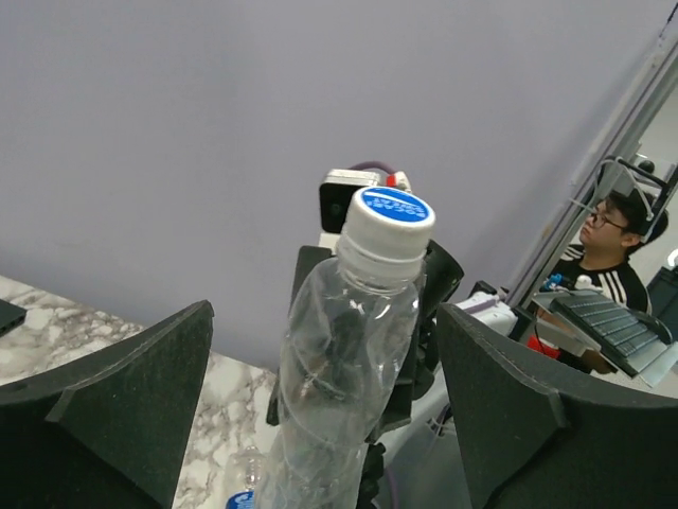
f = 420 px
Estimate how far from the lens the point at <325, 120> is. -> 657 millimetres
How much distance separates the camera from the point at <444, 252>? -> 339 millimetres
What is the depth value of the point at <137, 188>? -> 694 millimetres
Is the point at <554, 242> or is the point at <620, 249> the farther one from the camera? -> the point at <620, 249>
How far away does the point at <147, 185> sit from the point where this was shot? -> 693 millimetres
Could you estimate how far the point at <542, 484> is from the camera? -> 73 millimetres
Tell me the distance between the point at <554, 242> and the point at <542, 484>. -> 730 millimetres
